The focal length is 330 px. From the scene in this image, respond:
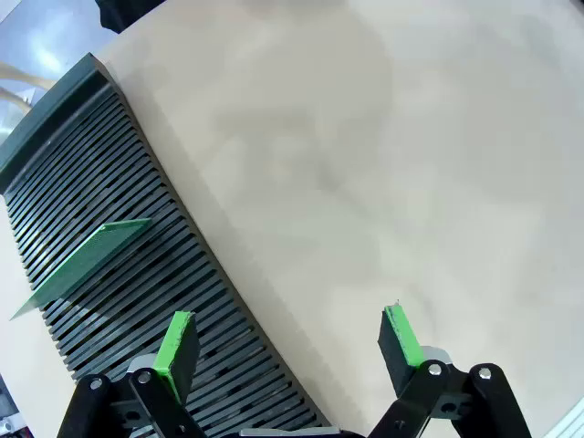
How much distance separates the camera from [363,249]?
243mm

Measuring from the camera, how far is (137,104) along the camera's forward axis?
0.28 metres

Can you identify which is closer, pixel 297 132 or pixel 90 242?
pixel 90 242

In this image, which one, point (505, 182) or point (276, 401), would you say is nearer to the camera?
point (276, 401)

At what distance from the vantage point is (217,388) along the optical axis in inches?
8.54

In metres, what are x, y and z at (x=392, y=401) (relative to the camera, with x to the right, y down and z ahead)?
(0.079, 0.138, 0.225)

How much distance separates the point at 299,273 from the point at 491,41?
296mm

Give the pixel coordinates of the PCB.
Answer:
[88,261]

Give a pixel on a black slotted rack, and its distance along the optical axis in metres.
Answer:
(118, 155), 0.248 metres

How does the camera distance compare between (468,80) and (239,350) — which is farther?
(468,80)

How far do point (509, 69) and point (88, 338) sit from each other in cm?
46.2

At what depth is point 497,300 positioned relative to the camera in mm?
227

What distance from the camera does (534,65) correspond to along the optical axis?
24.7cm

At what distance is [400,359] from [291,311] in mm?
140

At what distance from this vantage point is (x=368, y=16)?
10.61 inches

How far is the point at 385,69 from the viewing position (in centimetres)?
26.0

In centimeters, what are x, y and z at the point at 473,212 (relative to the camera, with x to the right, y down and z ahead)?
(14.5, -0.9, 23.8)

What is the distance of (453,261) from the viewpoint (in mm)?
235

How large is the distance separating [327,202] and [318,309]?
0.08m
